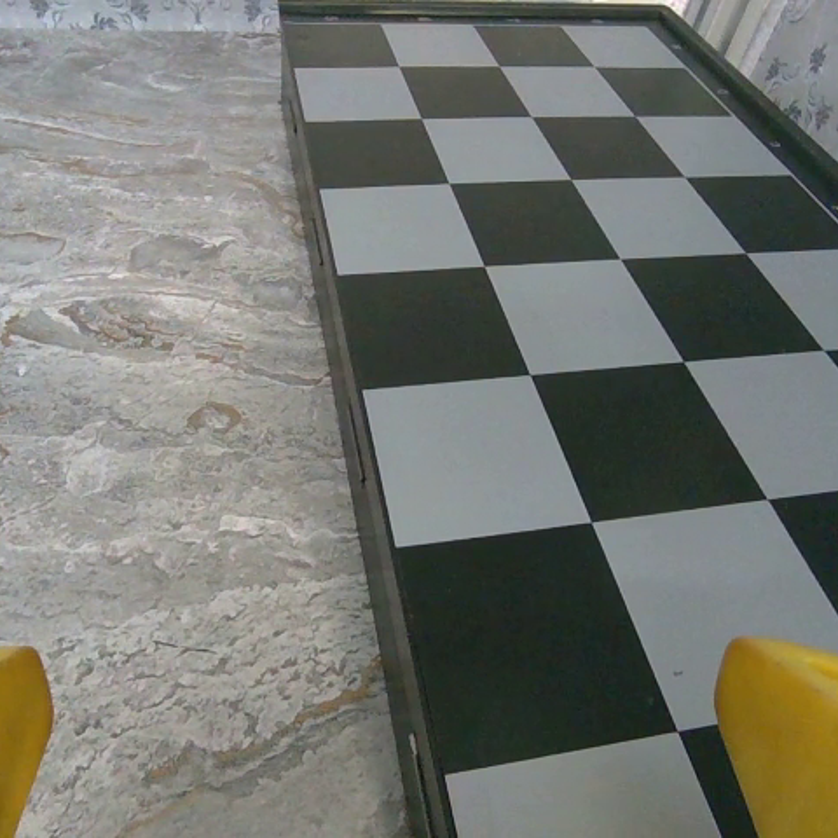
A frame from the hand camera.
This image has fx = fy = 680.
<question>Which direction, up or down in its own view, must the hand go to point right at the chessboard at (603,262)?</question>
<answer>Up</answer>
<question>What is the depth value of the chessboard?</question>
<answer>7.4 inches</answer>
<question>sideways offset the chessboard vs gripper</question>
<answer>2.4 inches to the right</answer>
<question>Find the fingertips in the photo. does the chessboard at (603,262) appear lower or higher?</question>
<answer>Higher</answer>
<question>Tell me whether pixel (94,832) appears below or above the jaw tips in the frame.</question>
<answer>Below</answer>
